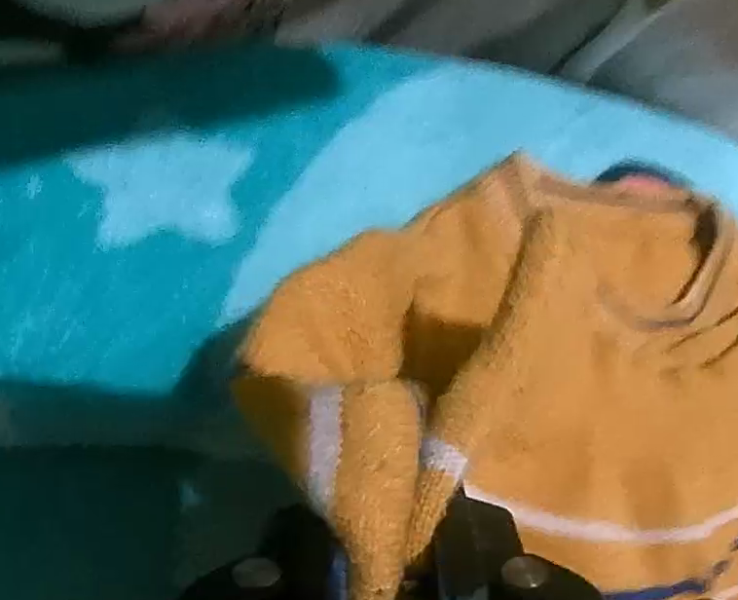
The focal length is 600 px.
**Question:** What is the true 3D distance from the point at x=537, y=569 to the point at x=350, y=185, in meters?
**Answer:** roughly 0.158 meters

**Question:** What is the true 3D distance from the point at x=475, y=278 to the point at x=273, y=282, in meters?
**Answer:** roughly 0.064 meters

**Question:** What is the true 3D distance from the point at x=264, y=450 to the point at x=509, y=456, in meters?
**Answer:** roughly 0.071 meters

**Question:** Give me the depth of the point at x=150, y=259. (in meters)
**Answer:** roughly 0.176 meters

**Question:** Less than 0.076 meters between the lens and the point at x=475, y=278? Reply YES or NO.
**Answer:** NO

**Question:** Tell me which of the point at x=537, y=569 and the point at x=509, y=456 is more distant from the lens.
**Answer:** the point at x=509, y=456

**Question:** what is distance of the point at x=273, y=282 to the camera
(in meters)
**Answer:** roughly 0.188 meters

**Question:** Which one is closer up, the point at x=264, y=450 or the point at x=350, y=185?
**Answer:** the point at x=264, y=450

